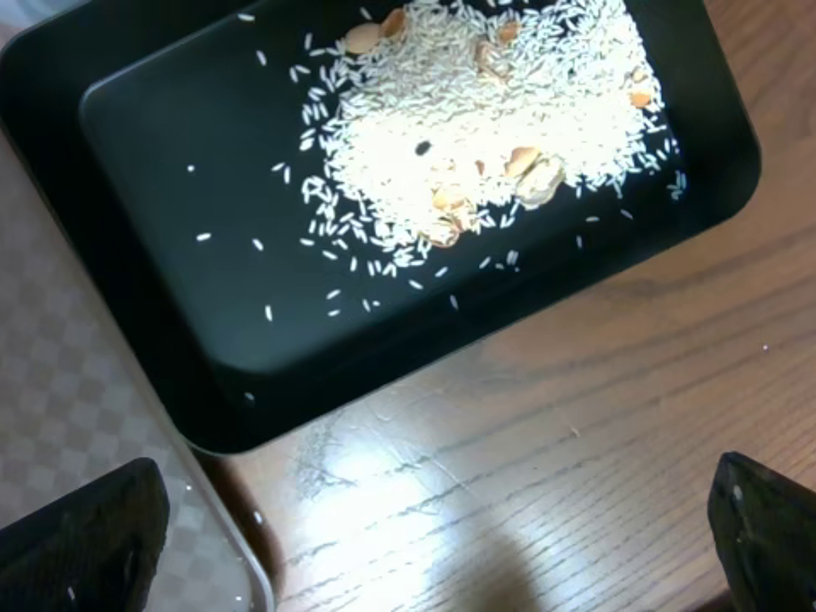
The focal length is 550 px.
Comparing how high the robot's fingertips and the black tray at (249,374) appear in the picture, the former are lower.
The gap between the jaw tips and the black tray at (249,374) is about 19.5 centimetres.
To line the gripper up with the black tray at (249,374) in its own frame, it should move 8.8 centimetres left and 7.3 centimetres down.
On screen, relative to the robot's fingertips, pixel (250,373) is higher.
